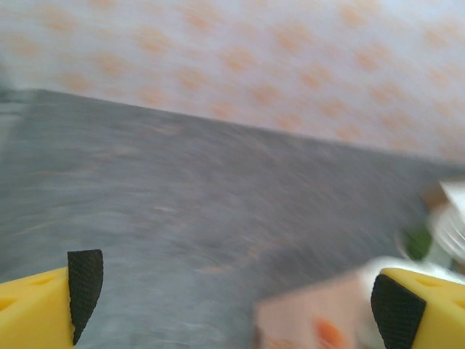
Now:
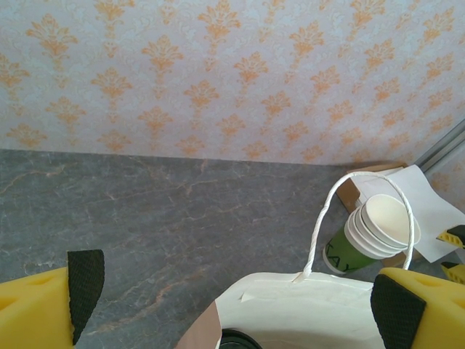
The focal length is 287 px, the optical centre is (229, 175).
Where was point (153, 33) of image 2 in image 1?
[288, 16]
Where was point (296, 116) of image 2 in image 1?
[402, 107]
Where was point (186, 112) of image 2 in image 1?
[294, 91]
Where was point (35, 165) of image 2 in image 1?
[155, 122]
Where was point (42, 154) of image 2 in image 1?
[160, 113]
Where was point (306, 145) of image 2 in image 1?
[402, 135]
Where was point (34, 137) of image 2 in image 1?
[157, 97]
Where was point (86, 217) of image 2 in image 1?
[195, 174]
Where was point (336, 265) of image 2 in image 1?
[413, 258]
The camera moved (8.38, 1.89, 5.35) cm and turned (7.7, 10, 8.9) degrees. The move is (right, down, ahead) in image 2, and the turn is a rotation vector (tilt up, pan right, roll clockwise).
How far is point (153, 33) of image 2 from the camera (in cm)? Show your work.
In image 1: (288, 16)
Lens distortion: small
Without the rotation = (288, 16) rotated by (-7.7, -10, -8.9) degrees = (215, 62)
Shift in x = 215 − 153 = 62 px
Pixels from centre = 215 − 229 = -14 px
Depth = (focal length × move right − pixels from centre × move ahead) ÷ shift = (287 × 8.38 − (-14) × 5.35) ÷ 62 = (2405.06 − (-74.9)) ÷ 62 = 2479.96 ÷ 62 = 40.0 cm
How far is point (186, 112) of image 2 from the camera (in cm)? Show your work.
In image 1: (294, 91)
Lens distortion: small
Without the rotation = (294, 91) rotated by (-7.7, -10, -8.9) degrees = (232, 128)
Shift in x = 232 − 186 = 46 px
Pixels from centre = 232 − 229 = 3 px
Depth = (focal length × move right − pixels from centre × move ahead) ÷ shift = (287 × 8.38 − 3 × 5.35) ÷ 46 = (2405.06 − 16.05) ÷ 46 = 2389.01 ÷ 46 = 51.9 cm
